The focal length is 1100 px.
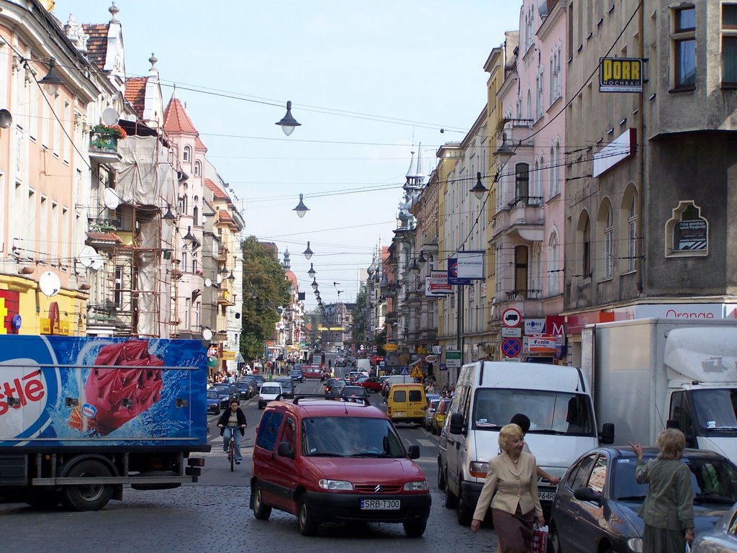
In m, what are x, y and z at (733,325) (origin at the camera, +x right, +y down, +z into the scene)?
(5.17, 0.70, 15.61)

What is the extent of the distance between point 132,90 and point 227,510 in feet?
173

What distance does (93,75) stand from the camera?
1825 inches

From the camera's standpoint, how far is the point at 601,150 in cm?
3306

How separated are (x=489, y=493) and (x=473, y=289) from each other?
190ft

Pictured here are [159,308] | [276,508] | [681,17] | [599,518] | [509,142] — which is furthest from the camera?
[159,308]

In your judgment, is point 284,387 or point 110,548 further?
point 284,387

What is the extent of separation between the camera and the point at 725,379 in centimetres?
1523

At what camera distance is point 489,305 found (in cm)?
5969

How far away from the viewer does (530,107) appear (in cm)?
4825

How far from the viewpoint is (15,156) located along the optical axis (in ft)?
109

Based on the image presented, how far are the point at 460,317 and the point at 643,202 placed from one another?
27566 mm

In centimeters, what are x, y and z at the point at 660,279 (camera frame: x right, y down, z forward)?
(746, 6, 2814)

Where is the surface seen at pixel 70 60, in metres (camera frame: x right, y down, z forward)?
(-10.51, -7.60, 38.78)

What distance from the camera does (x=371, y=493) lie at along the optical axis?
559 inches

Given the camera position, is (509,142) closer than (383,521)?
No

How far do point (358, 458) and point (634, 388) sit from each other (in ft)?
14.5

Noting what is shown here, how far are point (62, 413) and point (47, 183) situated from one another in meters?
21.5

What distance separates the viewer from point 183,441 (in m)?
18.3

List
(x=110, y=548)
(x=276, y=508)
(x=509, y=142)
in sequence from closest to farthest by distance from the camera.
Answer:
(x=110, y=548)
(x=276, y=508)
(x=509, y=142)

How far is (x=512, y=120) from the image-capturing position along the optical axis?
4706 centimetres

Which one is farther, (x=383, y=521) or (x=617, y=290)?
(x=617, y=290)

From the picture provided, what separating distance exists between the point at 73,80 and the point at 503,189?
19963 mm
